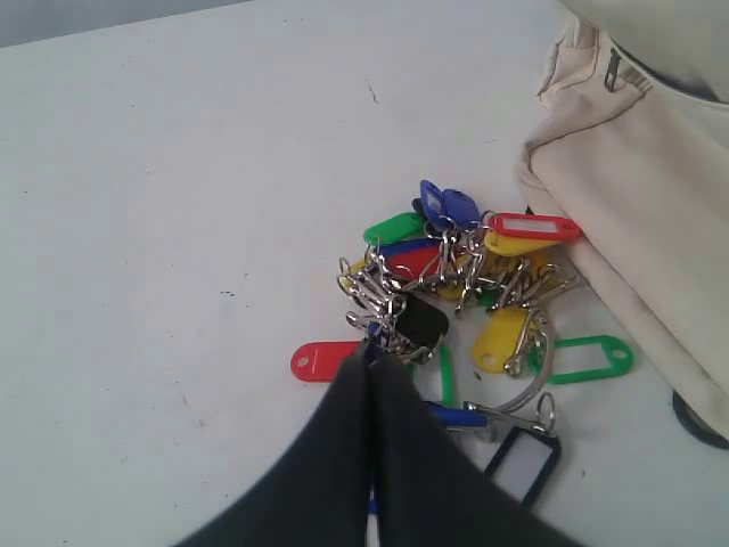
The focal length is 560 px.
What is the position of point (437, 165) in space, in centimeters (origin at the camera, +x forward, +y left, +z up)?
(38.8, -5.2, 5.7)

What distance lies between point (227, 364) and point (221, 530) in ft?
0.769

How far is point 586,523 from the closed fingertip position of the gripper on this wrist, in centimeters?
14.7

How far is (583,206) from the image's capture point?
0.998 ft

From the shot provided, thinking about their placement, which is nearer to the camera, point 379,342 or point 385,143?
point 379,342

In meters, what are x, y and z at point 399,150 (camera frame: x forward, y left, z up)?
(0.405, -0.026, 0.070)

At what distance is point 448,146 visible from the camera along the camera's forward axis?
0.404m

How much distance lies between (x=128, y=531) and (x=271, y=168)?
0.249 meters

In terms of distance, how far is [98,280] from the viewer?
0.342 m

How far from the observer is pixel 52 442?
0.267 meters

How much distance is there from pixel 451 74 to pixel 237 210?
8.78 inches

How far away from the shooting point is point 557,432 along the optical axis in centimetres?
24.2

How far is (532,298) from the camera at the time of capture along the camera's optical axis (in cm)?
28.2

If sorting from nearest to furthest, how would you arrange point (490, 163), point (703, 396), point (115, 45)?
point (703, 396), point (490, 163), point (115, 45)

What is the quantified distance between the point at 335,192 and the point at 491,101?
0.502 ft

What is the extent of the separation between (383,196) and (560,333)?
0.481 feet

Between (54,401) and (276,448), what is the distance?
0.396 feet

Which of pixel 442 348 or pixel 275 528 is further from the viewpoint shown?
pixel 442 348

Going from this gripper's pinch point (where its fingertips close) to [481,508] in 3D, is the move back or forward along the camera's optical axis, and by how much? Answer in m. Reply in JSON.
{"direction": "back", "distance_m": 0.054}

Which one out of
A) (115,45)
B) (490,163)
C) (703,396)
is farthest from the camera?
(115,45)

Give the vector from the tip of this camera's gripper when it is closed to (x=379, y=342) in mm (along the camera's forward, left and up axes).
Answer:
(148, -6, -13)

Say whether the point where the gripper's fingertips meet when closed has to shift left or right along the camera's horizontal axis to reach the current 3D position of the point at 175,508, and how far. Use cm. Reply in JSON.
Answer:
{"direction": "left", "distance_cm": 8.0}

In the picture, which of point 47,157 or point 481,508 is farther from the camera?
point 47,157

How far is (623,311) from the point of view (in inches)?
10.70

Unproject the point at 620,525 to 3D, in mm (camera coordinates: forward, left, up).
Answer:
(214, -97, -105)

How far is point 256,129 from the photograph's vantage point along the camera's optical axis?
0.448 metres

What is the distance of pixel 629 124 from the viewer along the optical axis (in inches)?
13.40
